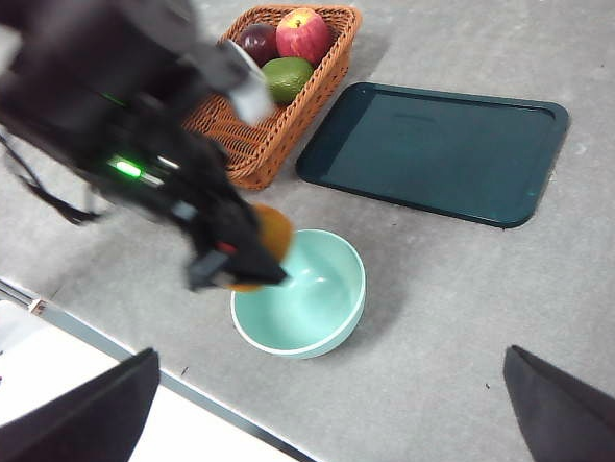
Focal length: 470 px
(1) fingertips—the dark tray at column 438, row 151 distance?
Solution: 16.7 inches
